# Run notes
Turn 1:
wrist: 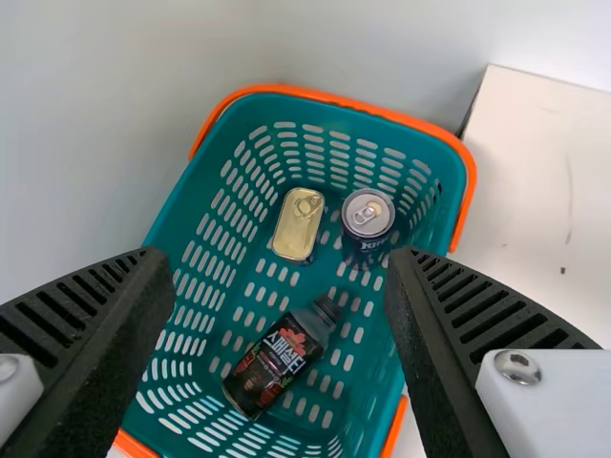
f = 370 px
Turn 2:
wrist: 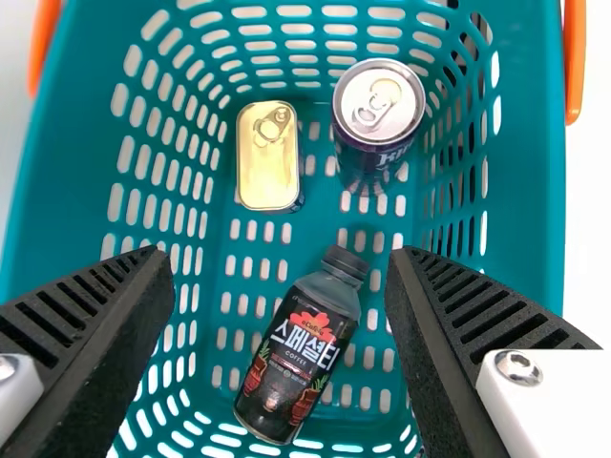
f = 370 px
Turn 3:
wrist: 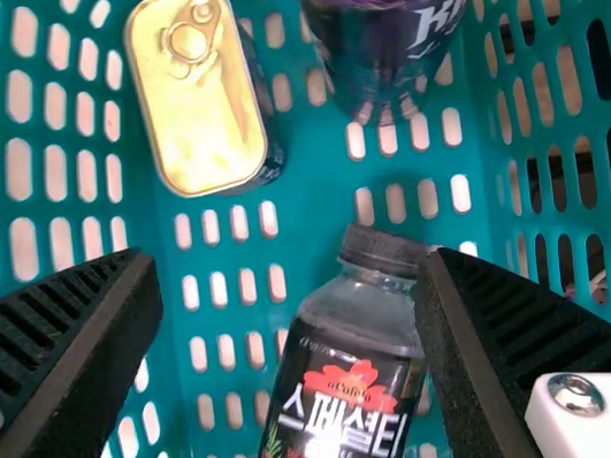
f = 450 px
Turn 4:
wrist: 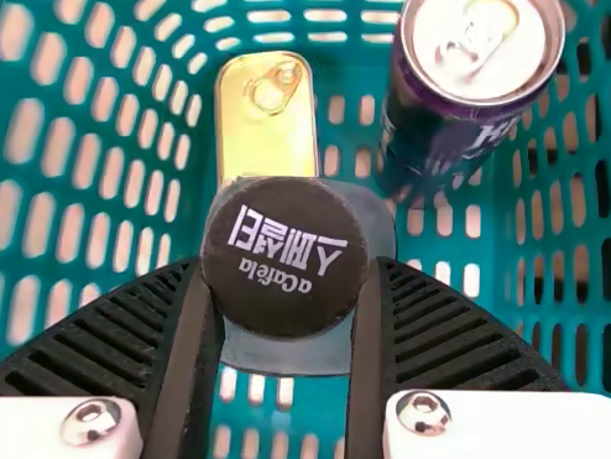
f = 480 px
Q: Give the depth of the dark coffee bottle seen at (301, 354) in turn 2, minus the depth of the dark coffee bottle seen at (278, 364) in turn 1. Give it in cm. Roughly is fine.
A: -13
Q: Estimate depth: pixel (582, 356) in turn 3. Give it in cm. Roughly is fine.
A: 8
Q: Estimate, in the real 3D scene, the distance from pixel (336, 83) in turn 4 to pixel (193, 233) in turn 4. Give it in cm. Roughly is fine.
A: 14
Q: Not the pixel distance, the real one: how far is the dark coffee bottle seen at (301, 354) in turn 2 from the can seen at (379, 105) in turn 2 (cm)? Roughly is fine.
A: 19
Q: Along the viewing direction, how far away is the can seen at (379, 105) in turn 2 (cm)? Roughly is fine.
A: 22
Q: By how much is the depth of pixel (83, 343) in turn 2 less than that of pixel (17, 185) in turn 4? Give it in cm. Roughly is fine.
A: 11
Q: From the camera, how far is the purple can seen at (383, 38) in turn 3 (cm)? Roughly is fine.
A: 13
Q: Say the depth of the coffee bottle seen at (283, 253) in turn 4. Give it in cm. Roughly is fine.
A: 11
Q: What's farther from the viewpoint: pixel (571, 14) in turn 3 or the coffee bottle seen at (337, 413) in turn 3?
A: coffee bottle seen at (337, 413) in turn 3
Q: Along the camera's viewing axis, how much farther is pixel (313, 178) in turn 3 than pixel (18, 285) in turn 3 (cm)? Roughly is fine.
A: 7
